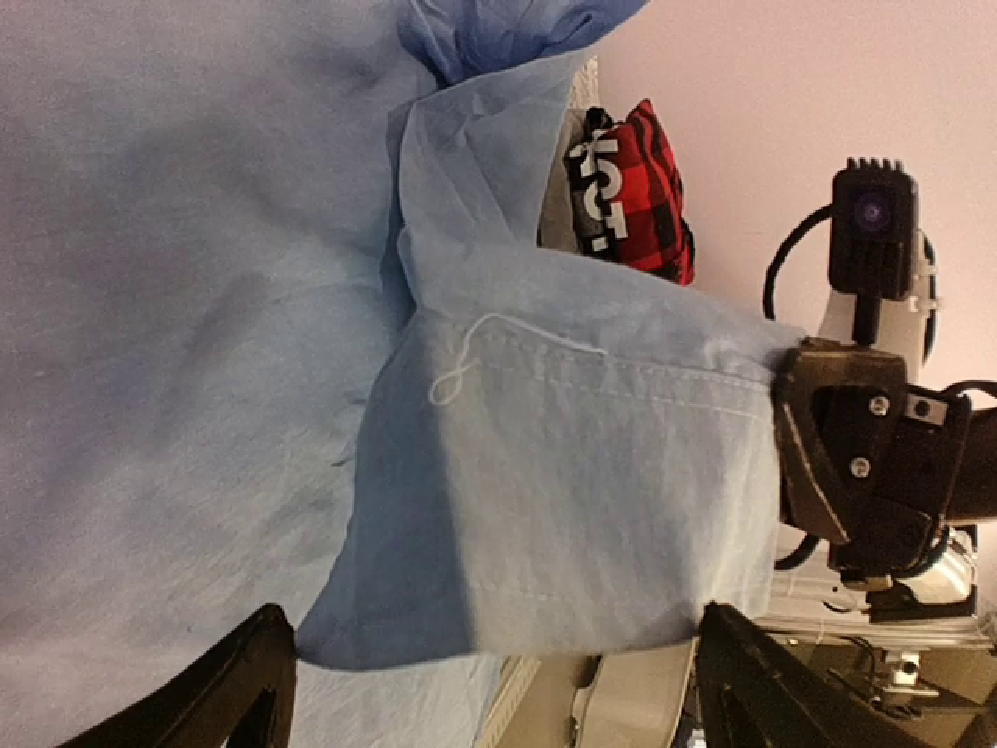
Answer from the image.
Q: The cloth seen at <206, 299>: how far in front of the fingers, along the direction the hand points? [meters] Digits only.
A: 0.072
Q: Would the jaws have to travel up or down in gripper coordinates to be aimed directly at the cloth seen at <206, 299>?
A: up
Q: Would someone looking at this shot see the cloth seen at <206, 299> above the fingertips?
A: yes
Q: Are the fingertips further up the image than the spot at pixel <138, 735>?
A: yes
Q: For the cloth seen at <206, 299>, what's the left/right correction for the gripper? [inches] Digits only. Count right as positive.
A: -3.3
